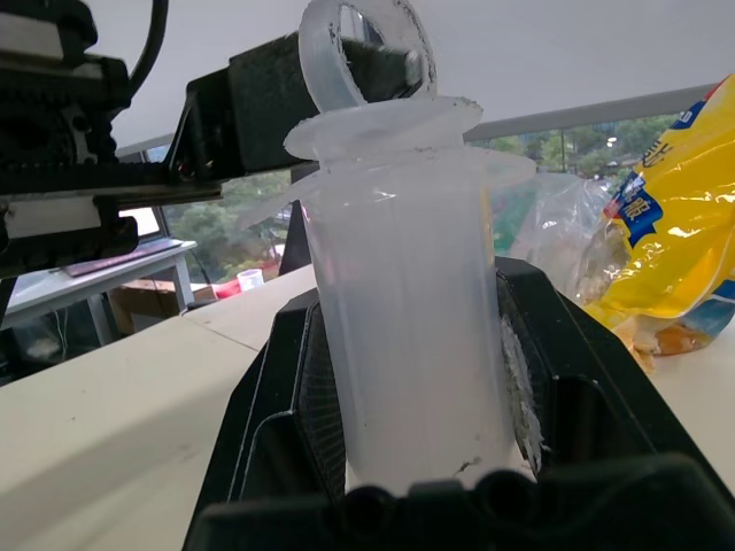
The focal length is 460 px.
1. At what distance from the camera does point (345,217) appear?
I'd estimate 73 mm.
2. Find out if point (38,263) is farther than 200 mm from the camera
Nope.
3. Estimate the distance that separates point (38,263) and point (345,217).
I'd say 70 mm.
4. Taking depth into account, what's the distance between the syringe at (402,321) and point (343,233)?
Estimated: 17 mm.
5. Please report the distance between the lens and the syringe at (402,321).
Approximately 74 mm.
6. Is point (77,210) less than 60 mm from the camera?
Nope.
